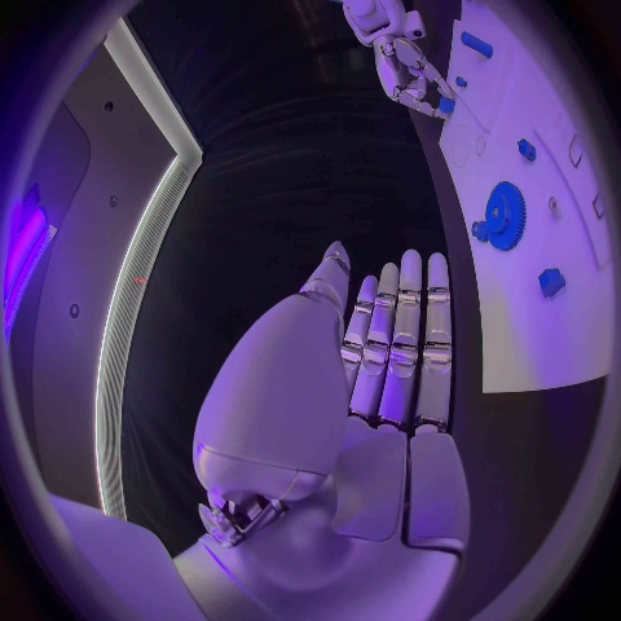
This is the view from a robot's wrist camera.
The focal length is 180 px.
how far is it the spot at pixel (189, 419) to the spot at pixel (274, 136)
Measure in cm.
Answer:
Close to 141.4 cm.
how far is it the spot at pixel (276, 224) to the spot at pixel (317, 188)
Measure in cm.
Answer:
Close to 23.9 cm.
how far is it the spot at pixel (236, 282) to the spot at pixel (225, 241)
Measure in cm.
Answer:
Close to 23.1 cm.
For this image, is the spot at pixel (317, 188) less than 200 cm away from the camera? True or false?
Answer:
true
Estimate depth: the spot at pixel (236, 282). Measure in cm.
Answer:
The camera is 73.9 cm from the spot at pixel (236, 282).
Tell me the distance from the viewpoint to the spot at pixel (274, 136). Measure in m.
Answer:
It's about 0.937 m away.
